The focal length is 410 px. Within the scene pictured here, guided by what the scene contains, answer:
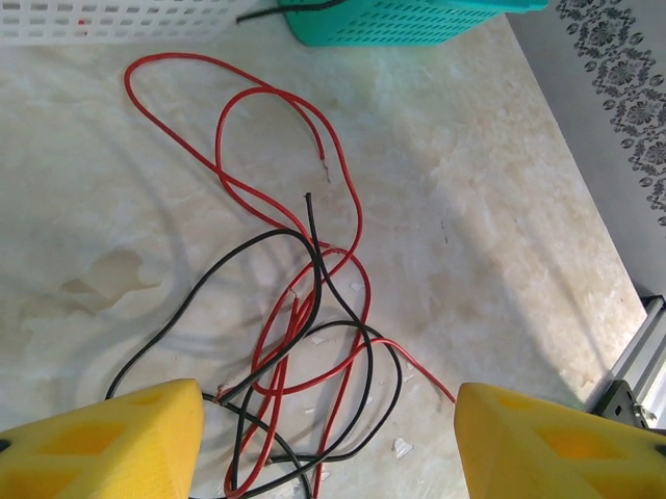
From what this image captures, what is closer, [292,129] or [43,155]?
[43,155]

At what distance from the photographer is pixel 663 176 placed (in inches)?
21.49

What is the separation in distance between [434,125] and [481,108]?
0.319 ft

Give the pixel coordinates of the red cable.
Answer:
(220,140)

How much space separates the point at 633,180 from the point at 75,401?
693 mm

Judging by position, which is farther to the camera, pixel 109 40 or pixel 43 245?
pixel 109 40

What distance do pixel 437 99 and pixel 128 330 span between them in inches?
14.16

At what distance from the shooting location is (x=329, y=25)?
0.30 meters

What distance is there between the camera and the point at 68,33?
218 millimetres

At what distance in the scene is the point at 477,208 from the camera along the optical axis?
1.326ft

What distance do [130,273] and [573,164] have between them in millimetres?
571

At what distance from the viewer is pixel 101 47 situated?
0.24 m

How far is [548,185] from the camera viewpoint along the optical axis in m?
0.50

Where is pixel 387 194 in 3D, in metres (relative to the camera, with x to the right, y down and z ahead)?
(0.051, -0.048, 0.342)

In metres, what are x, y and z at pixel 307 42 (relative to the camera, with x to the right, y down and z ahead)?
(-0.015, -0.170, 0.328)

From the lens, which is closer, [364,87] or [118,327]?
[118,327]

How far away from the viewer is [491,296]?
0.38 m

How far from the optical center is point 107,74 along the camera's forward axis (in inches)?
9.50
